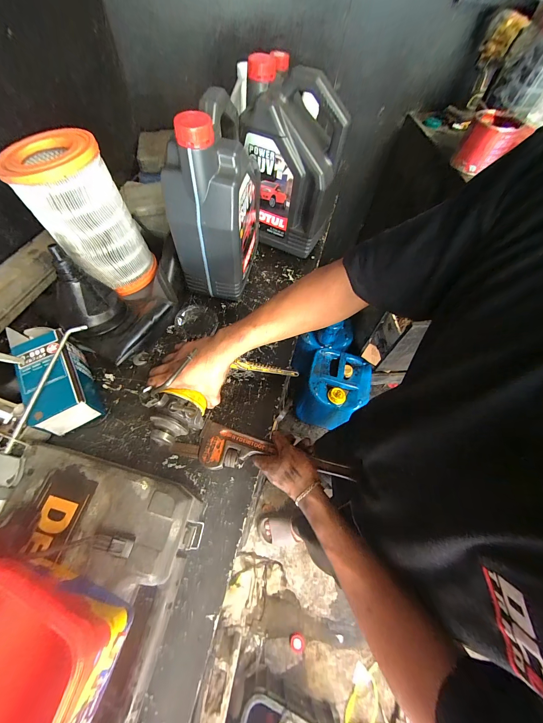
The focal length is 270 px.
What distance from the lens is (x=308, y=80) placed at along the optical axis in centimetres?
46.0

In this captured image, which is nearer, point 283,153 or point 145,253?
point 283,153

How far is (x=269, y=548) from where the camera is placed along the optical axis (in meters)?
1.182

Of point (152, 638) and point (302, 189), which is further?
point (302, 189)

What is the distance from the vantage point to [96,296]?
505 millimetres

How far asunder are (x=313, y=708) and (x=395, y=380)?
1.361 m

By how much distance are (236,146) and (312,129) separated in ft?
0.785

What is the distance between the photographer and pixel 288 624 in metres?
1.092

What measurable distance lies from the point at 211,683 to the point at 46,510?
98.0 centimetres

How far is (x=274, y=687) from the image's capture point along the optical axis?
101.1 cm

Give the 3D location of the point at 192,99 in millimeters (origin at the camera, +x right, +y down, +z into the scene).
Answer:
(-248, -828, 792)

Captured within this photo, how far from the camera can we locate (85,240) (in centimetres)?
47.8

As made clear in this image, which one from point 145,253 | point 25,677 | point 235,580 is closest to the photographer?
point 25,677

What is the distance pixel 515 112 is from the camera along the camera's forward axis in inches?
28.82

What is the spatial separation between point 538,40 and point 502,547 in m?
1.156

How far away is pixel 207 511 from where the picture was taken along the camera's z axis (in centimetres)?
44.8

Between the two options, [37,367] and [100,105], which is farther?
[100,105]

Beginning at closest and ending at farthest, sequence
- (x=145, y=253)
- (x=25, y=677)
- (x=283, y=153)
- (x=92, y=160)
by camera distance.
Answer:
(x=25, y=677) → (x=92, y=160) → (x=283, y=153) → (x=145, y=253)

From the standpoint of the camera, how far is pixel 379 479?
1.101 ft

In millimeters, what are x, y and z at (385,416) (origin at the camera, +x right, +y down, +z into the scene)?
(134, 63, 325)

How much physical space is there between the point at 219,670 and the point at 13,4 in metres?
1.800

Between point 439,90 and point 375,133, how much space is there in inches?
8.02

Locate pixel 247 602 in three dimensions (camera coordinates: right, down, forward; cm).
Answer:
(-10.2, 99.2, 114.4)
